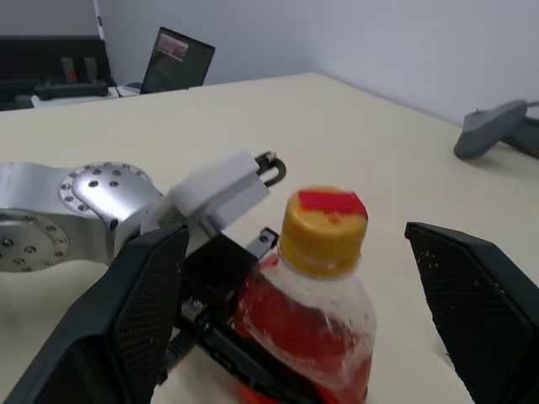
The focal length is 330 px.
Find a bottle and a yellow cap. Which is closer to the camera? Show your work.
Bottle: pixel (306, 307), depth ≈ 13.1 cm
Yellow cap: pixel (321, 241), depth ≈ 10.8 cm
Depths: 10.8 < 13.1
Closer: yellow cap
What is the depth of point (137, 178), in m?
0.223
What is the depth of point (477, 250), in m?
0.074
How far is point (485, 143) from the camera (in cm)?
49.2
